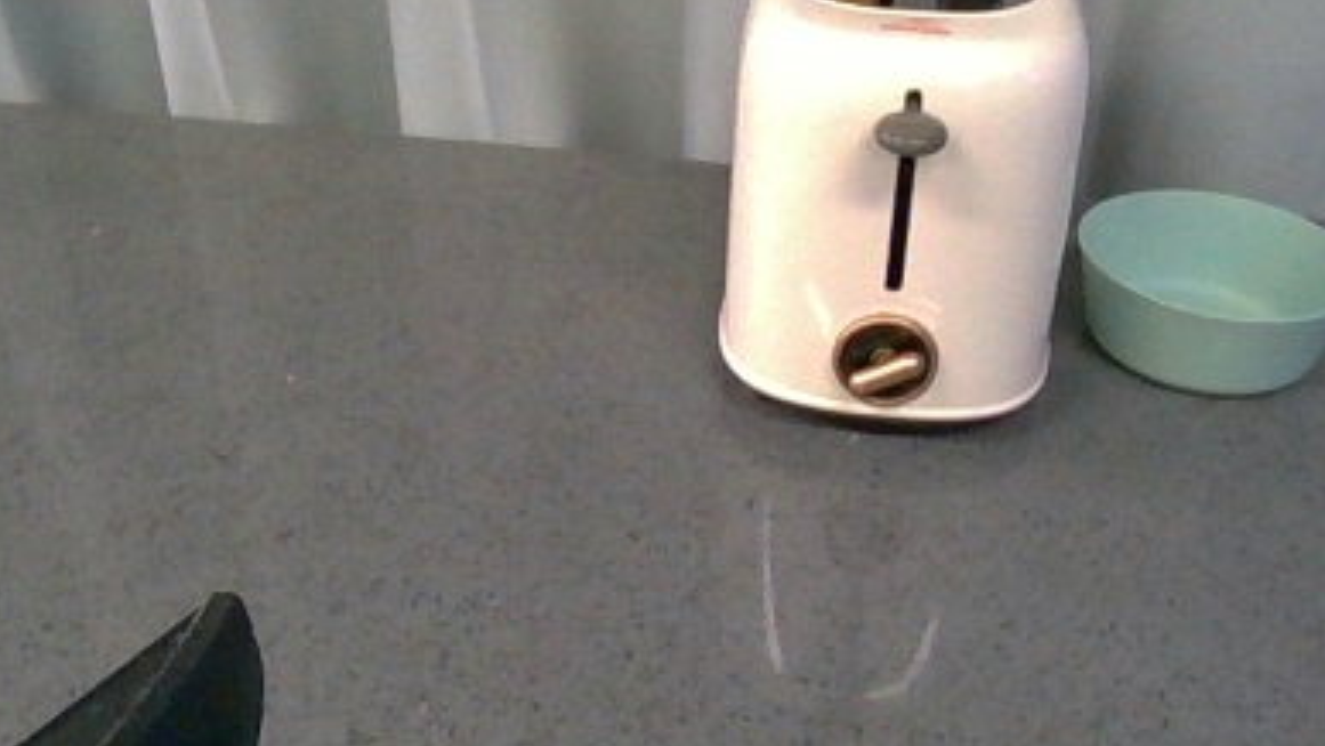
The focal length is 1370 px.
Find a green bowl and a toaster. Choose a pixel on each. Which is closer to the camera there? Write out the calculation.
Green bowl: at (1230, 261), depth ≈ 64.8 cm
Toaster: at (912, 124), depth ≈ 45.0 cm
Depths: 45.0 < 64.8
Closer to the camera: toaster
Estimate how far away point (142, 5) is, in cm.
80.7
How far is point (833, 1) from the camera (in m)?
0.498
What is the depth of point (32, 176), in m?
0.764
